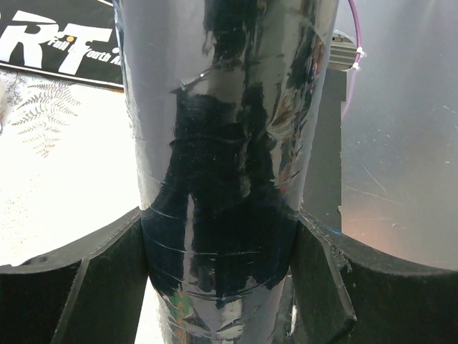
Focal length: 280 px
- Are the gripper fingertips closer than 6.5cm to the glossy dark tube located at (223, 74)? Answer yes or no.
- No
